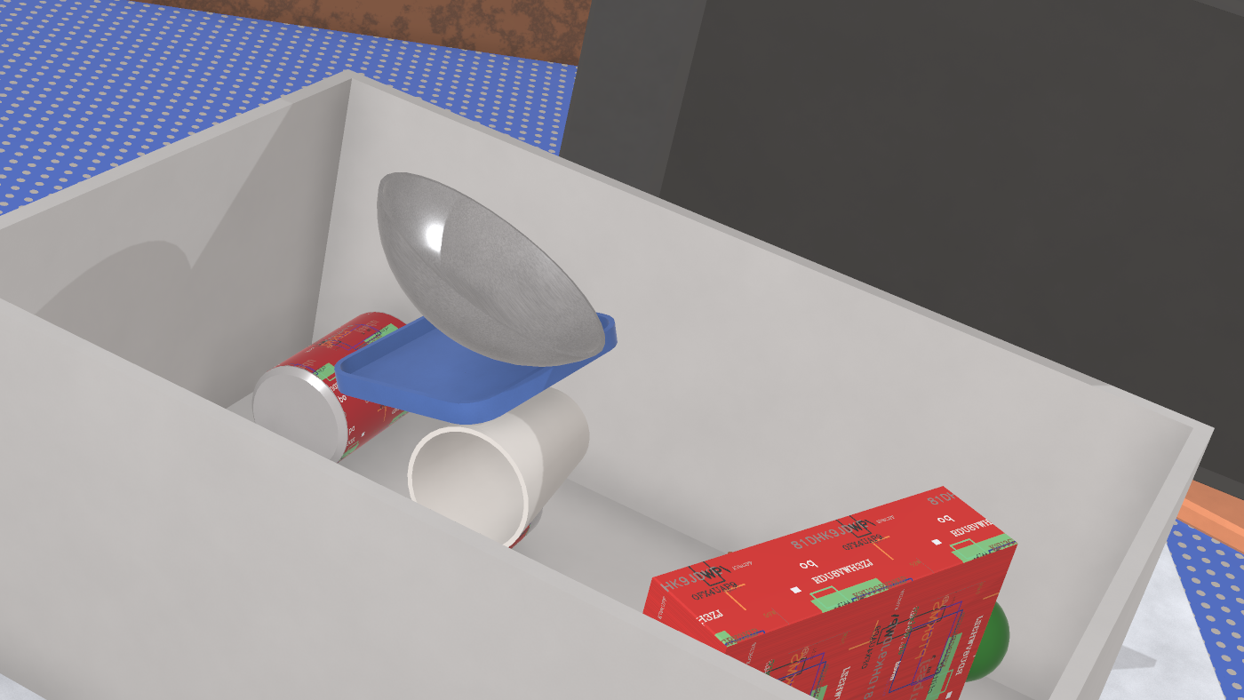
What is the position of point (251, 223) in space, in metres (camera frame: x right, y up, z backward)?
(-0.237, 0.081, -1.241)

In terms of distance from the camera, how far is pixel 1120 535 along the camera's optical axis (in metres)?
1.149

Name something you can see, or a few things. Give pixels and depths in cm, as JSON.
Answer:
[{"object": "bowl", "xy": [482, 276], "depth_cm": 118.9}, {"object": "monitor", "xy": [995, 172], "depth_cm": 125.9}]

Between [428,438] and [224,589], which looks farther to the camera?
[428,438]

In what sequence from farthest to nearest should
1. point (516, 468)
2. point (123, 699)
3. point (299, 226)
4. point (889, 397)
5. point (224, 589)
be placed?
point (299, 226), point (889, 397), point (516, 468), point (123, 699), point (224, 589)

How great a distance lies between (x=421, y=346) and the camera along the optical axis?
1.214m

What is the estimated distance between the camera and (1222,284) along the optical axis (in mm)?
1224

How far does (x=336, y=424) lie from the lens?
1.229 meters

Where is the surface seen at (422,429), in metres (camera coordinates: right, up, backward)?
(-0.137, -0.055, -1.337)

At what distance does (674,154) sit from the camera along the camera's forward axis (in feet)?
4.436

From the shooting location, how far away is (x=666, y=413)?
126.5 cm

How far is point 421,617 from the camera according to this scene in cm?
89.2

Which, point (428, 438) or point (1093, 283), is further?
point (1093, 283)

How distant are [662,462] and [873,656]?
0.295 m

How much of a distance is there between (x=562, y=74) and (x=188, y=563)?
3.417m

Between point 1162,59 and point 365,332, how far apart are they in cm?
53.7

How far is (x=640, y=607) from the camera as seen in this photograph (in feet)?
3.983

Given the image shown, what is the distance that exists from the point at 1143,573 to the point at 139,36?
3.325m
